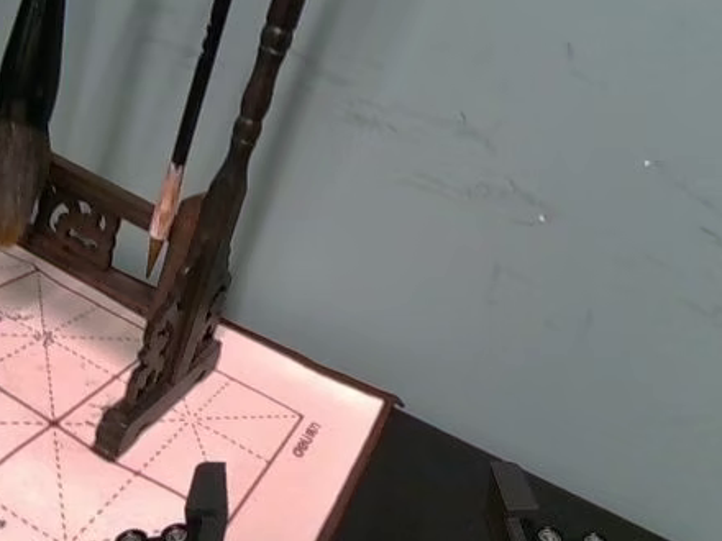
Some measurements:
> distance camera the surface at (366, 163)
It's about 40.0 centimeters away.
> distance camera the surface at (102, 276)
It's about 33.2 centimeters away.
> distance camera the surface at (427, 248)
It's about 40.8 centimeters away.
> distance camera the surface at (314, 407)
It's about 39.8 centimeters away.
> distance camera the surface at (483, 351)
It's about 42.0 centimeters away.
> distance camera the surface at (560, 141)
It's about 37.2 centimeters away.
